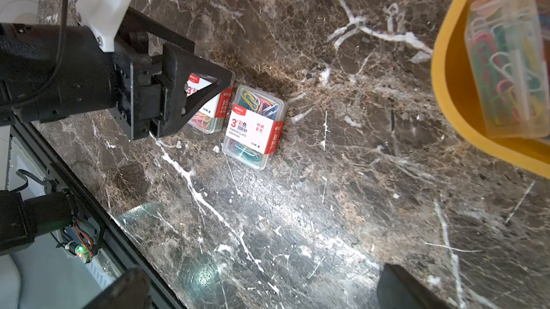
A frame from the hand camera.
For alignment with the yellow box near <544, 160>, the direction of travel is right.
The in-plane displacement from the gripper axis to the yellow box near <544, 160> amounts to 13.6 cm right and 2.7 cm up.
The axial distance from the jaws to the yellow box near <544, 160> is 4.0 cm.
